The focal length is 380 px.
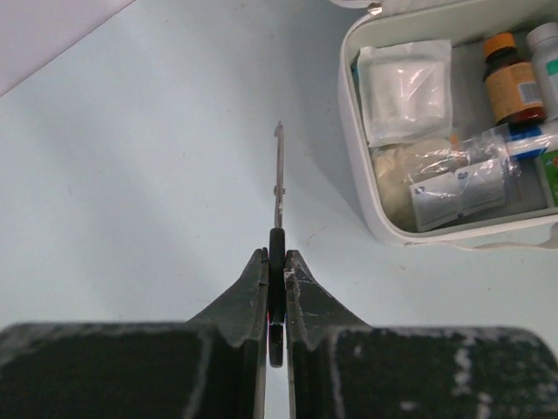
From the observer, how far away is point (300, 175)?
43.4 centimetres

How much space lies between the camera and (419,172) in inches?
14.92

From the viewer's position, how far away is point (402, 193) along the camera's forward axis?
15.05 inches

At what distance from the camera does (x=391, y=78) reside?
39.2 centimetres

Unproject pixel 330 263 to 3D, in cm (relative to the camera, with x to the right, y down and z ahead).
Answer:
(5.7, 5.9, 41.3)

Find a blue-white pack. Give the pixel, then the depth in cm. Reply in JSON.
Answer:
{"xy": [543, 135], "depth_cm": 36.7}

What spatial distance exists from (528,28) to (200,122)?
0.387 meters

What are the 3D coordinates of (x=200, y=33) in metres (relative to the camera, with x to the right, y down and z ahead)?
(-0.101, -0.226, 0.481)

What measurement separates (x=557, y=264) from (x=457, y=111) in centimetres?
19.2

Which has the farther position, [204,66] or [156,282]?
[204,66]

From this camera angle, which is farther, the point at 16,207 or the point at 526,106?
the point at 16,207

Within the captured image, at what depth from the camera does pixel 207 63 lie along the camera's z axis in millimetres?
473

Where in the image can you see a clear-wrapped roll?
(434,175)

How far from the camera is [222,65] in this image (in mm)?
470

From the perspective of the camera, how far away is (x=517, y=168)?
37.5 centimetres

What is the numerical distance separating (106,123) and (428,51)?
0.392m

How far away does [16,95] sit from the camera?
500mm

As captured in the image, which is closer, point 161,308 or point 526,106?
point 526,106

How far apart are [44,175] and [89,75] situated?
143mm
